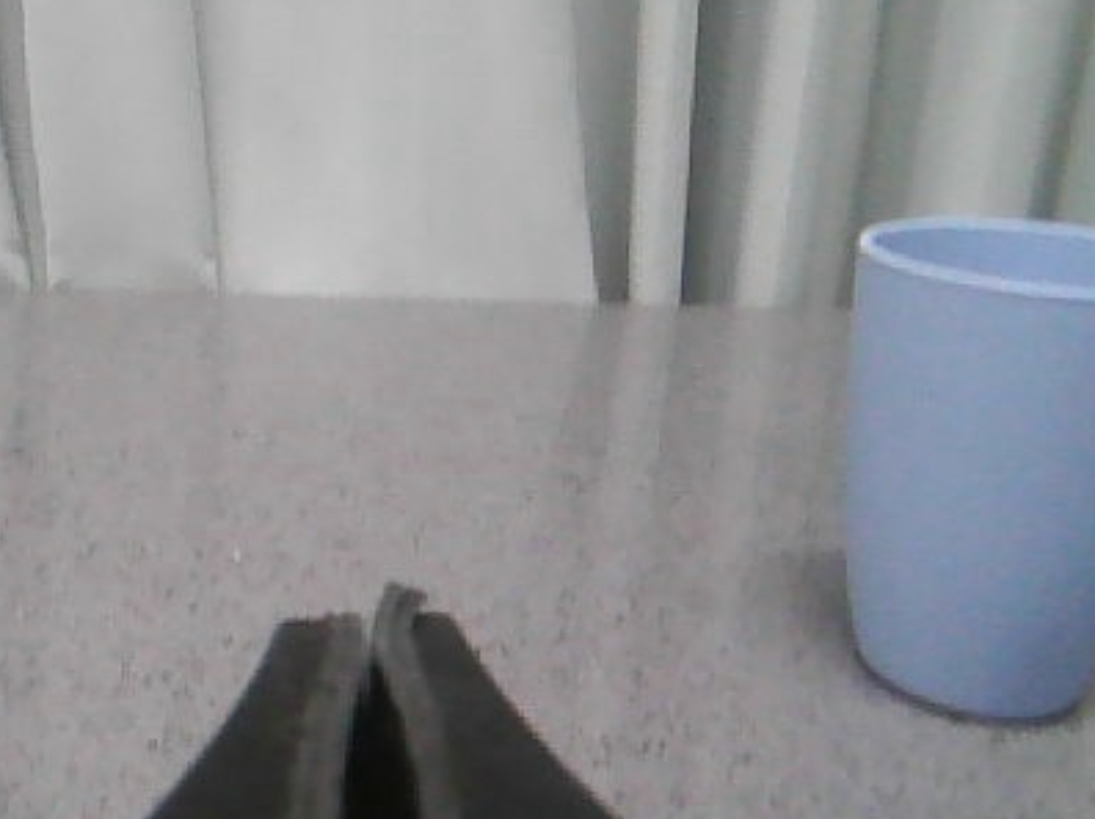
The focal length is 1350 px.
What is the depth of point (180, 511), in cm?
42.9
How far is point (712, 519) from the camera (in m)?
0.432
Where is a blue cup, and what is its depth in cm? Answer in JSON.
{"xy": [1032, 357], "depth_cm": 28.3}
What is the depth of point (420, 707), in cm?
9.9
